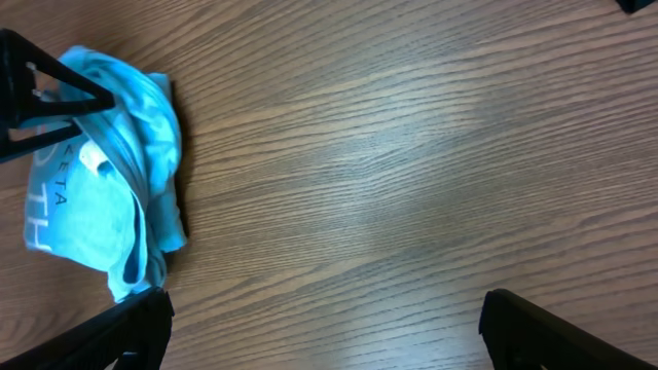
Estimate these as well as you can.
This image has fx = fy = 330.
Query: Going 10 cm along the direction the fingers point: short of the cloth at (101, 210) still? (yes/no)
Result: Yes
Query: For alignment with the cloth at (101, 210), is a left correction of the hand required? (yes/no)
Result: Yes
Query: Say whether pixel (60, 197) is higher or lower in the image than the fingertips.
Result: Higher
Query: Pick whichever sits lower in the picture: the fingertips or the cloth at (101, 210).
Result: The fingertips
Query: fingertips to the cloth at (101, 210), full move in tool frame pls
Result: Left: 21.1 cm; down: 7.9 cm; forward: 19.7 cm
